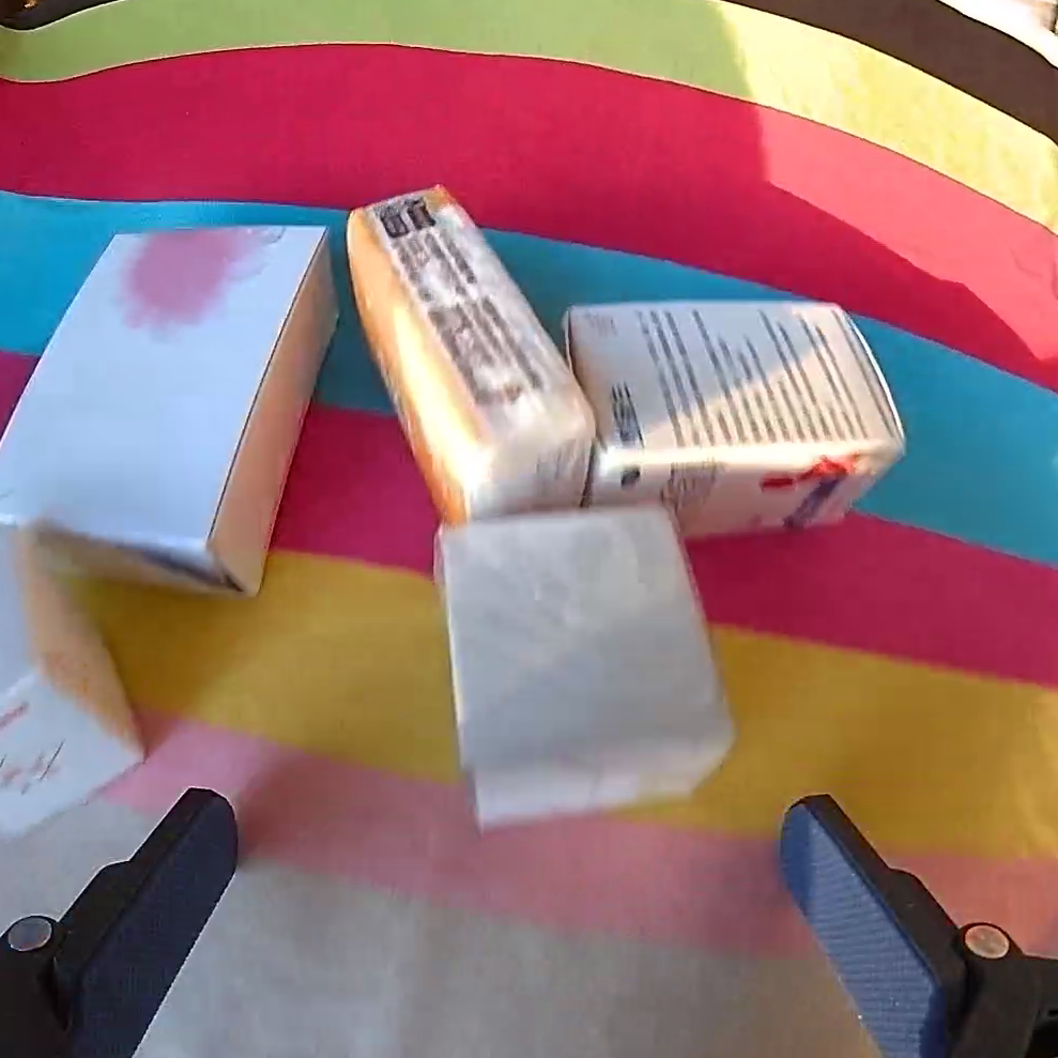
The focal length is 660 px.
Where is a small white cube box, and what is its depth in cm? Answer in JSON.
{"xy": [585, 683], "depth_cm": 9.4}
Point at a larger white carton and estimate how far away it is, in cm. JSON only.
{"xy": [152, 431], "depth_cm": 11.5}
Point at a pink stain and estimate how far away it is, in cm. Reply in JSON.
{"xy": [175, 276], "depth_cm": 12.4}
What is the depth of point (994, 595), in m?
0.140
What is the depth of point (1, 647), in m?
0.088
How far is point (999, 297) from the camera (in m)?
0.154
